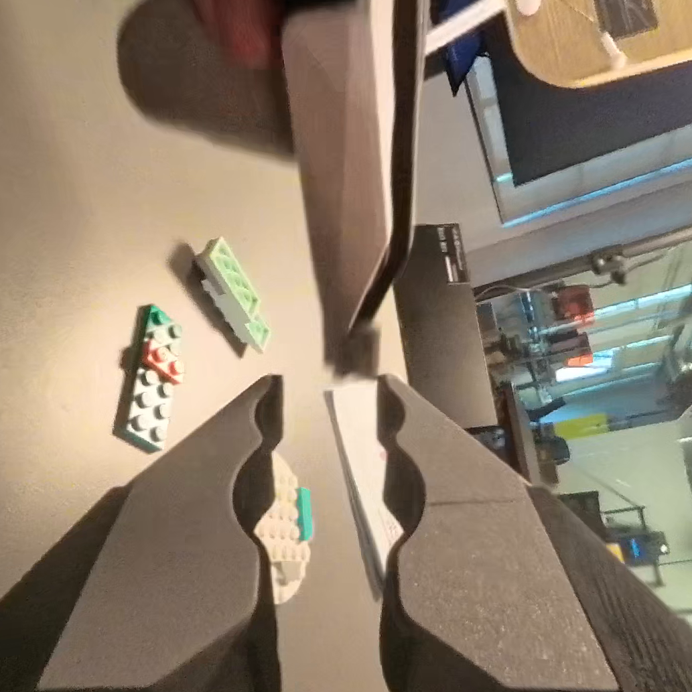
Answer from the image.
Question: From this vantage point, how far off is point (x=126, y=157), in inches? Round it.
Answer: It's about 8 in away.

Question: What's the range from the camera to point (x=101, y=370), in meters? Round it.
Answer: That's 0.16 m.

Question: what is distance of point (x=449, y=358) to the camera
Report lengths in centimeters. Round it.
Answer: The depth is 62 cm.

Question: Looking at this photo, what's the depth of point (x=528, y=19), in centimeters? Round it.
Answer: The depth is 46 cm.

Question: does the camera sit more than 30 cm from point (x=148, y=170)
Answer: Nope

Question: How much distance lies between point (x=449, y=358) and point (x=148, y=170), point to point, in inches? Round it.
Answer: ~18 in

